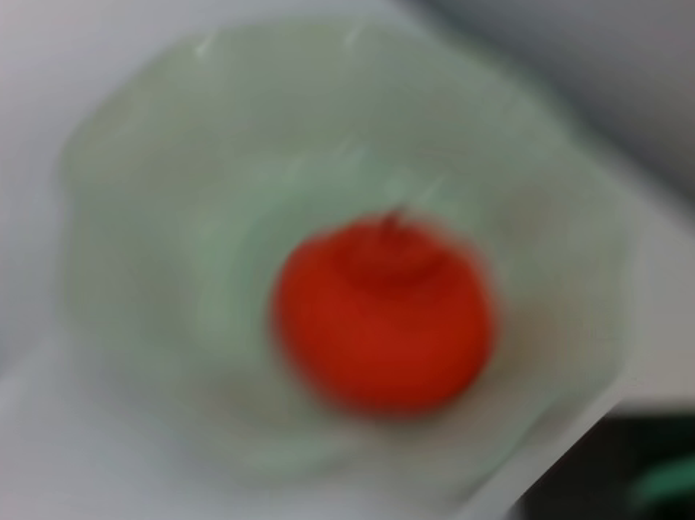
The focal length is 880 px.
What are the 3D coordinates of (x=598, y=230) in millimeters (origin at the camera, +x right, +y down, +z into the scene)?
(107, -13, 374)

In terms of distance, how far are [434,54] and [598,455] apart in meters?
0.200

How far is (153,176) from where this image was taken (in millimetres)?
360

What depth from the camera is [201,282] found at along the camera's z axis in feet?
1.212

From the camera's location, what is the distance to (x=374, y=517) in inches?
12.98

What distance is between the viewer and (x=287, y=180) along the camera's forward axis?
1.317 ft

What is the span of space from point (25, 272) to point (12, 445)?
73mm

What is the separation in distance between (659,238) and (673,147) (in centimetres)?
8.9

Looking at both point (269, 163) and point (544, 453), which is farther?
point (269, 163)

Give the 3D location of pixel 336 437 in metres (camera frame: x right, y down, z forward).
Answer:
(-0.004, 0.070, 0.344)

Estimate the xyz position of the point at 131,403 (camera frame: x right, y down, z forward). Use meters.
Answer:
(-0.084, 0.056, 0.346)

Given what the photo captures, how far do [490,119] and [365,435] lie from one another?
0.503ft

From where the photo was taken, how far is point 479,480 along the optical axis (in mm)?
326

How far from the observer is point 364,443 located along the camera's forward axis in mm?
343

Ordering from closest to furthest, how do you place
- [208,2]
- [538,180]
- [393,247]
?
[393,247] < [538,180] < [208,2]

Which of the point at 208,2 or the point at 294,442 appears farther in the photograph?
the point at 208,2

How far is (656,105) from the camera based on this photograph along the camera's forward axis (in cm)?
46.4

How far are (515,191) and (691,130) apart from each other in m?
0.127

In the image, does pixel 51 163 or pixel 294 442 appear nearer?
pixel 294 442

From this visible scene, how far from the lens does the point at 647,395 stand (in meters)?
0.367

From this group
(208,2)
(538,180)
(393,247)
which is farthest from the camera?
(208,2)

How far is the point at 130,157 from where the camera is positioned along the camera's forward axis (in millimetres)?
354

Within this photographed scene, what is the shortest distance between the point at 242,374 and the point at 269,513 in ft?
0.188
